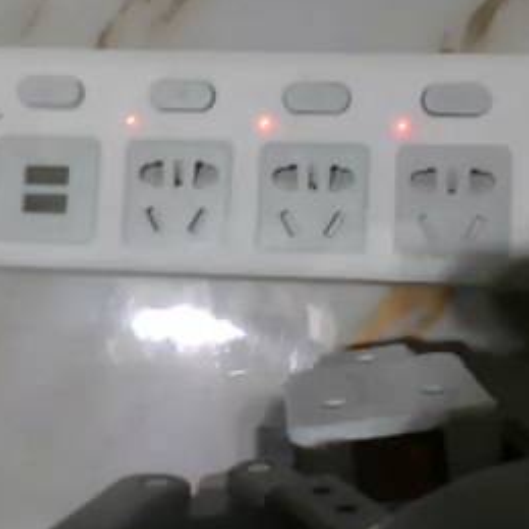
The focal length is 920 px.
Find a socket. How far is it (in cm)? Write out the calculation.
Location: (312, 180)
Endpoints: (261, 197), (367, 197)
Size in the image = 367 − 261 = 106 px
True size ≈ 3.2 cm
Distance = focal length × true size / size in the image = 920 × 3.2 / 106 = 27.8 cm
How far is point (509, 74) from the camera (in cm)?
27.7
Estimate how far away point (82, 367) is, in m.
0.315
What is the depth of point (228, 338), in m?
0.311
